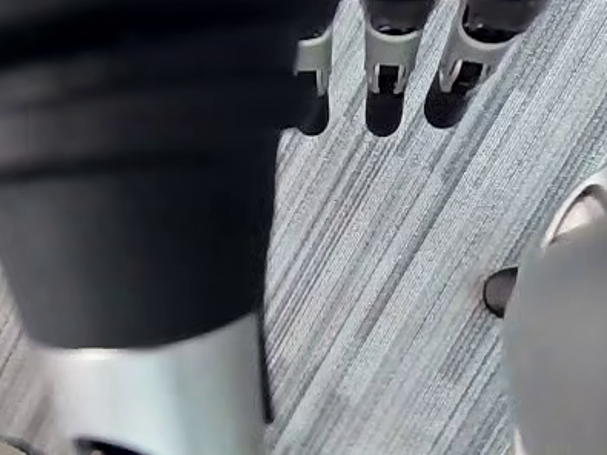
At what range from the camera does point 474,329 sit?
571 millimetres

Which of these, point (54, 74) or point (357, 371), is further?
point (357, 371)

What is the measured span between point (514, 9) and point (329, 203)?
0.578m

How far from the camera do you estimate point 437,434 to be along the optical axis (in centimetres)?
56.6

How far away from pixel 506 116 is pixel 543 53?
9.3 cm

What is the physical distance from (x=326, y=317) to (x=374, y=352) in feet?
0.276

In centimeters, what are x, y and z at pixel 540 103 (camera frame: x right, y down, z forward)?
(30.3, -15.8, 59.0)

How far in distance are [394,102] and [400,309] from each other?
1.436 feet

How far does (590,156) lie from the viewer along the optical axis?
21.78 inches

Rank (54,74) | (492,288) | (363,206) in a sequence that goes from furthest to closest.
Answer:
(363,206), (492,288), (54,74)

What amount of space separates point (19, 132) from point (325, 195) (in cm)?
65.9

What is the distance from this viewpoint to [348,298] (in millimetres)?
650

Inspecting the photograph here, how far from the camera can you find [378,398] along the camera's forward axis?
0.604 m

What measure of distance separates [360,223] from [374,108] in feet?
1.407

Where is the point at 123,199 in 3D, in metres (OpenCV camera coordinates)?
(-0.017, -0.003, 0.045)

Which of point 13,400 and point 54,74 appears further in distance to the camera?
point 13,400

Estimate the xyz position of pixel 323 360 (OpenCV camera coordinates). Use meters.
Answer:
(0.028, 0.187, 0.647)

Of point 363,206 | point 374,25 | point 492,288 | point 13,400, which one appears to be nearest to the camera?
point 374,25

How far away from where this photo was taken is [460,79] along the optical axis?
0.560ft

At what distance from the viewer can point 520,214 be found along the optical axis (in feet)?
1.886

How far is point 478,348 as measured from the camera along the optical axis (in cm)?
56.5

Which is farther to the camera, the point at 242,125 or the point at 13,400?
the point at 13,400

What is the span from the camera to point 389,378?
0.603m
